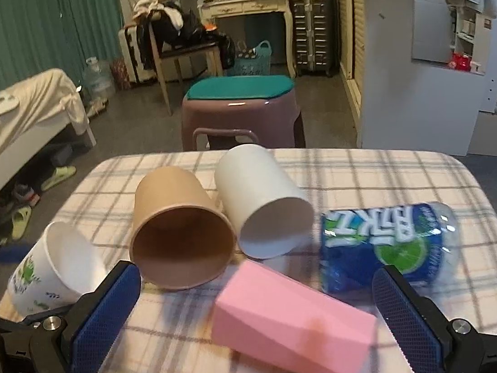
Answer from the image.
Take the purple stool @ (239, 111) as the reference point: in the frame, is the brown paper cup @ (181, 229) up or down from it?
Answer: Down.
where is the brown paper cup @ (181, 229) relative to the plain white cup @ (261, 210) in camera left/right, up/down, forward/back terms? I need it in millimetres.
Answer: 84 millimeters left, then 27 millimeters down, then 68 millimeters forward.
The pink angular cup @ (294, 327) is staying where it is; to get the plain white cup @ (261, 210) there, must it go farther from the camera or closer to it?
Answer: Closer.
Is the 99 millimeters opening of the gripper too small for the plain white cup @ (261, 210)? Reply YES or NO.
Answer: NO.
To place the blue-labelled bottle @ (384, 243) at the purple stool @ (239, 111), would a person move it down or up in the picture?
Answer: Up.
